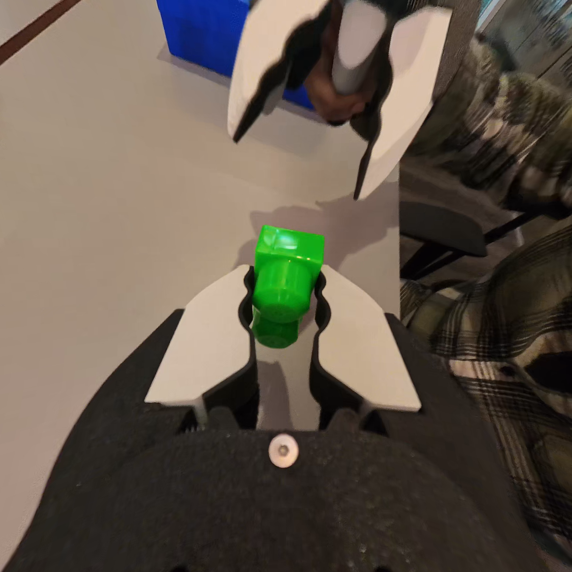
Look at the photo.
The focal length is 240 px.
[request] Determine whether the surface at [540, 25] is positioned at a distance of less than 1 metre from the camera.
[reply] no
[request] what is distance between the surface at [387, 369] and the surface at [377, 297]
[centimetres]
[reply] 26.8
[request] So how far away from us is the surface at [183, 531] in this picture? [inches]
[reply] 1.5
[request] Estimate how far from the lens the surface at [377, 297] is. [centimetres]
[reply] 32.2
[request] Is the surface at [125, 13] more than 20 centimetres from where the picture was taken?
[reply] yes
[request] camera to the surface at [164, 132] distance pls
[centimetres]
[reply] 33.3
